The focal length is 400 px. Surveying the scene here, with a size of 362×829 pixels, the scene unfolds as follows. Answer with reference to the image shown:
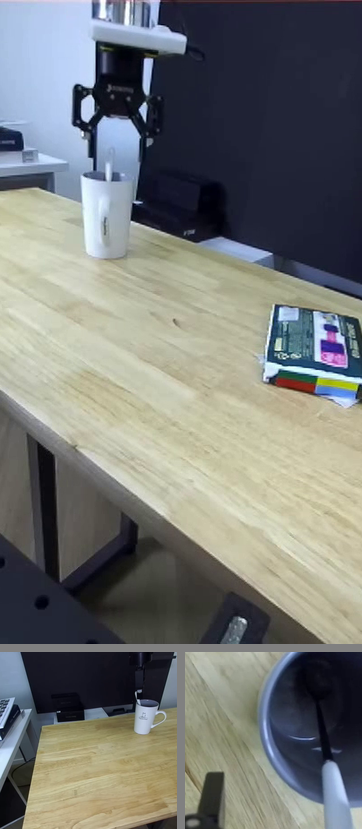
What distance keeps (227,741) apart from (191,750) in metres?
0.029

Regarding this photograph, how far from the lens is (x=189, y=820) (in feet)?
0.384

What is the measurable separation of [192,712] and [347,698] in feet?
0.377

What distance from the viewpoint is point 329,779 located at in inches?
7.10

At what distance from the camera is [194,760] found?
30.6cm

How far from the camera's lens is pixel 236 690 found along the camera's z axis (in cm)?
30.1

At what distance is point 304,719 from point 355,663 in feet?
0.220

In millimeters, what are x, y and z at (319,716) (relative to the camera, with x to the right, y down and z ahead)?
(32, -17, 281)

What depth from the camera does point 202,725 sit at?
30.2cm

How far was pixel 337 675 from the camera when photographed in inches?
11.18

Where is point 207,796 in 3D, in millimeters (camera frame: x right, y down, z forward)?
(-23, 19, 135)

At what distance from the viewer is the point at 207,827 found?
0.378ft

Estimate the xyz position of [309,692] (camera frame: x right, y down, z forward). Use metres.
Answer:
(0.025, -0.035, 0.290)

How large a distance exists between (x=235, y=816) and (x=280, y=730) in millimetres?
80

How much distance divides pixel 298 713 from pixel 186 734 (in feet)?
0.285

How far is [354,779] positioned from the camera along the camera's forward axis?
20.9cm

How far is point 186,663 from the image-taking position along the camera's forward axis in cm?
29.4

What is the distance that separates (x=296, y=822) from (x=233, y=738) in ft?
0.281
